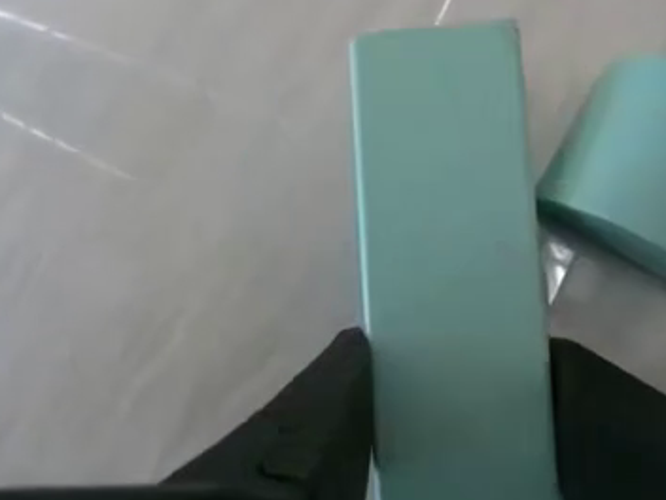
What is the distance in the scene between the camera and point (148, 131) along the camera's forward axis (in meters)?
0.12

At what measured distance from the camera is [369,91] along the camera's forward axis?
0.325ft

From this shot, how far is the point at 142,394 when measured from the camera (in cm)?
11.4

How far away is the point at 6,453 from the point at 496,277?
0.310 feet

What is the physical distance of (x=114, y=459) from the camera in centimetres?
11.4

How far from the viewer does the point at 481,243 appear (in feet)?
0.30

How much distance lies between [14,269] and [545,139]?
10.1 centimetres

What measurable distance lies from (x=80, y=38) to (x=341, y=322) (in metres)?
0.07

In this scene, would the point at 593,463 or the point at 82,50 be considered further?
the point at 82,50

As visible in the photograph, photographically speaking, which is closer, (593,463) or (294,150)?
(593,463)

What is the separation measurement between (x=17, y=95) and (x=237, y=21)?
0.149 feet

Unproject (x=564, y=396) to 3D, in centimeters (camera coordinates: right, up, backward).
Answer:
(3.4, -2.1, -8.6)

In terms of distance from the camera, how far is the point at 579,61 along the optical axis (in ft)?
0.34

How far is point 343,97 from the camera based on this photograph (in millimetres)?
111

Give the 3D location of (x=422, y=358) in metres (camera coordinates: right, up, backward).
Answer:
(0.014, -0.017, -0.093)

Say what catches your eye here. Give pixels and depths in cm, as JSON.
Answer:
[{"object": "rounded mint green block", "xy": [665, 173], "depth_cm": 8.5}, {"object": "mint green bar block", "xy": [438, 249], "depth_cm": 9.4}]

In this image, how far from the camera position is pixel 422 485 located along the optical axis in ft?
0.30

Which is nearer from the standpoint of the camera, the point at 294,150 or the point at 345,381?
the point at 345,381
